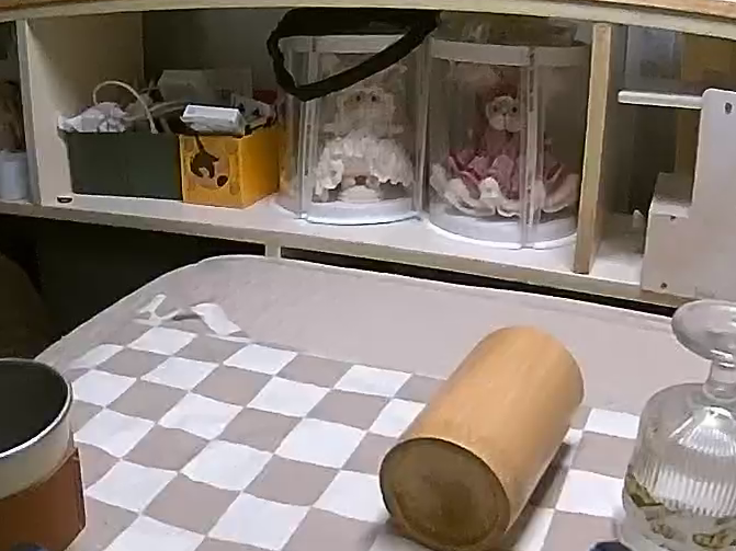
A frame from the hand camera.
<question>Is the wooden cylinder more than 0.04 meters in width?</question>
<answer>yes</answer>
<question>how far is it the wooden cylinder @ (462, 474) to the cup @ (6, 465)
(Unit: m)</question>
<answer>0.196</answer>
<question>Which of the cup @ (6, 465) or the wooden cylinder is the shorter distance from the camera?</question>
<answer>cup</answer>
